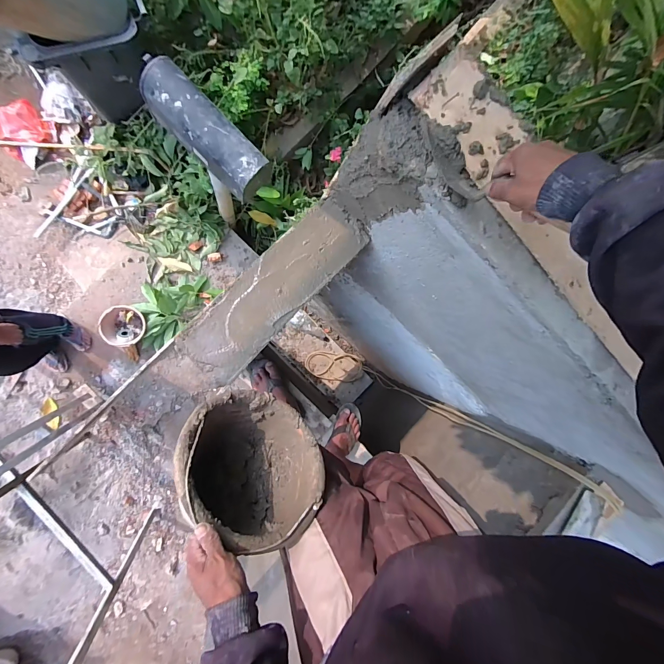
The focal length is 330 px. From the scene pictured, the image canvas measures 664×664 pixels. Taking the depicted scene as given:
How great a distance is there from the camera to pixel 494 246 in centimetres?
51.4

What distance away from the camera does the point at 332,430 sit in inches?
45.85

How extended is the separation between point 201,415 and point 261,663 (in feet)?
1.003

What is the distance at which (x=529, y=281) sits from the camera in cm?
53.3

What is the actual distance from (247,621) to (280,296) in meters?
0.550

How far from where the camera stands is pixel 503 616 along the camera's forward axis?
8.03 inches

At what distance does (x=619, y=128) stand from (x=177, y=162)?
7.546 feet

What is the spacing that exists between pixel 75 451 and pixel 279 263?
232.9cm

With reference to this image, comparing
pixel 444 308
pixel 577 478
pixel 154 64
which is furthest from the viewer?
pixel 154 64

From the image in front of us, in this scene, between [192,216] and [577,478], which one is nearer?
[577,478]

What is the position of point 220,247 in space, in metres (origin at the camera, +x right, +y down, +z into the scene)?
(-0.801, -0.606, 2.387)

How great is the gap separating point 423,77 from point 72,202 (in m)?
2.657

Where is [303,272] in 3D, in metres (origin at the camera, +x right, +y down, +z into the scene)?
(-0.065, -0.137, 0.758)

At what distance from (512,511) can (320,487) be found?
2.786 feet

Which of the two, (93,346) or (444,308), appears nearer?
(444,308)

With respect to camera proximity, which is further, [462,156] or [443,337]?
[443,337]

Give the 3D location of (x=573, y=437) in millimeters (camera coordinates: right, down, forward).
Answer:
(680, 296, 932)

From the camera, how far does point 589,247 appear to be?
30.8cm

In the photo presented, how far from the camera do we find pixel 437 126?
45.8 cm

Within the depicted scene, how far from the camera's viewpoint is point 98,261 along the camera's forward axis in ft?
7.594

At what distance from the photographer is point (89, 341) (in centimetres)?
223.2

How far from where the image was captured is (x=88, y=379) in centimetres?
224.9

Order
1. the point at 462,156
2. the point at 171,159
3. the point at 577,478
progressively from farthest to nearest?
1. the point at 171,159
2. the point at 577,478
3. the point at 462,156
